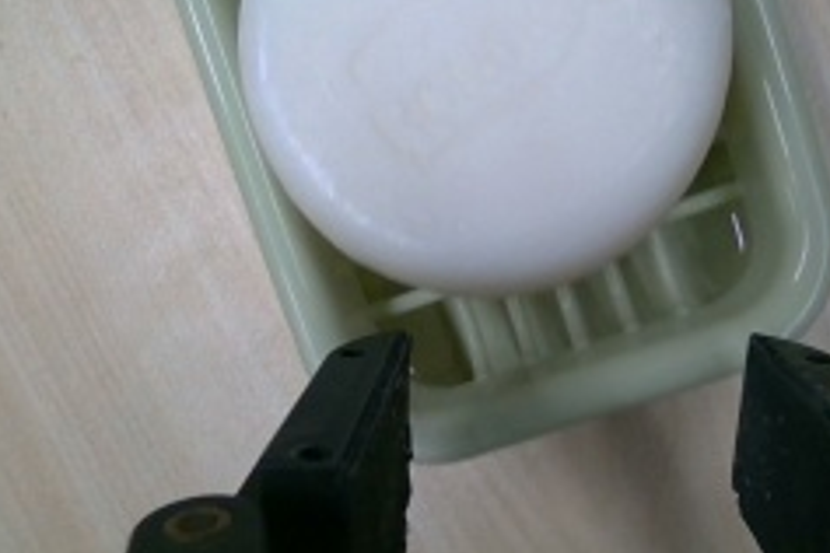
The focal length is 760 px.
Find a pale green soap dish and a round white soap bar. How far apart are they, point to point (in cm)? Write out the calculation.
Pale green soap dish: pixel (541, 358), depth ≈ 13.2 cm
Round white soap bar: pixel (488, 50), depth ≈ 9.3 cm
Offset across the image ≈ 4.0 cm
Depth offset = 13.2 - 9.3 = 3.9 cm
Distance = sqrt(offset across the image^2 + depth offset^2) = sqrt(4.0^2 + 3.9^2) = 5.6 cm
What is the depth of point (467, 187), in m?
0.096
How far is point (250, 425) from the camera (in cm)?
15.5
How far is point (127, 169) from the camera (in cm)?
15.2
